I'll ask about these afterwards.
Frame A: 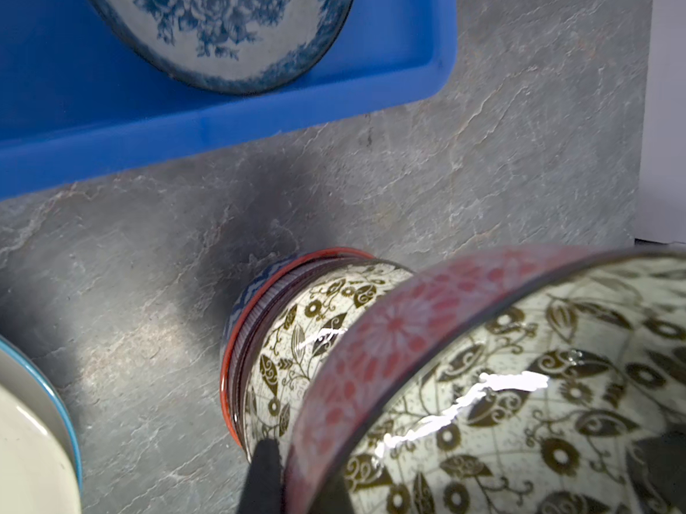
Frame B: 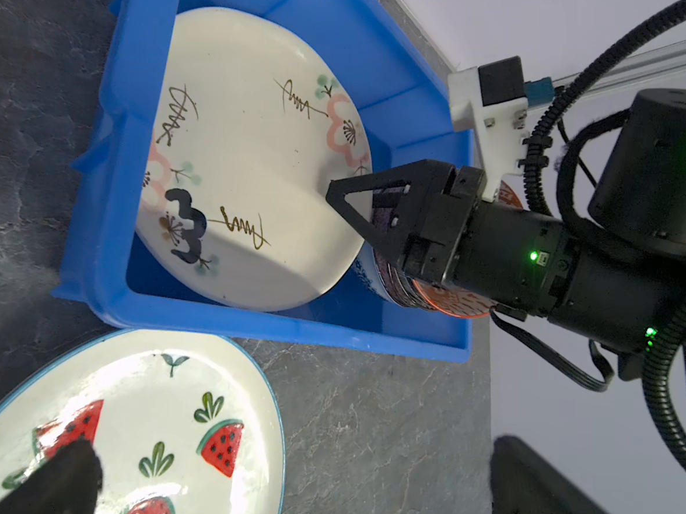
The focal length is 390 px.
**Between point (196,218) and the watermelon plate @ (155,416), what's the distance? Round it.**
About 12 centimetres.

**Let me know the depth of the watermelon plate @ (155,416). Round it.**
Depth: 22 centimetres.

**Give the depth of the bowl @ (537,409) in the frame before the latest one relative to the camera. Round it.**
Depth: 14 centimetres.

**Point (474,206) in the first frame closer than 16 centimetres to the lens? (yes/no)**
No.

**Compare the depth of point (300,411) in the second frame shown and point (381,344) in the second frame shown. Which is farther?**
It would be point (300,411) in the second frame shown.

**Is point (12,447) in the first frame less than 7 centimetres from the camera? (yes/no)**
No.

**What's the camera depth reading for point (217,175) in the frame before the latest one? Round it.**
21 centimetres, roughly.

